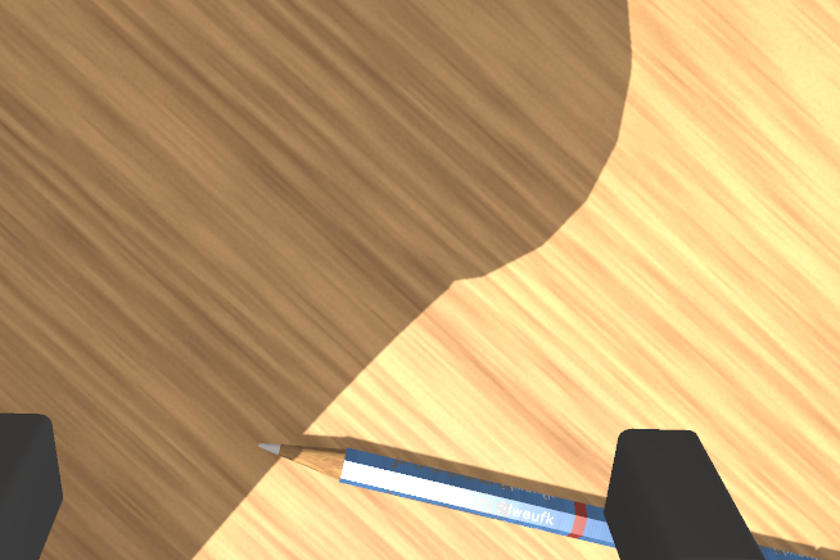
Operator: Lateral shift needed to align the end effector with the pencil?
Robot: right by 2.9 cm
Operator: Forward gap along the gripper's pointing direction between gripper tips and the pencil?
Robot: about 6.9 cm
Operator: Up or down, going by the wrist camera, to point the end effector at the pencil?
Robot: down
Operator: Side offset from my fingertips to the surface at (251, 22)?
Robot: left by 2.0 cm
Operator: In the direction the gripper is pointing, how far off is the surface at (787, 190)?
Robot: about 10.2 cm
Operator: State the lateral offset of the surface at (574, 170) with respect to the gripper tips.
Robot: right by 5.2 cm
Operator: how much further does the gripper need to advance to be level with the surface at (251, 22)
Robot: about 11.8 cm
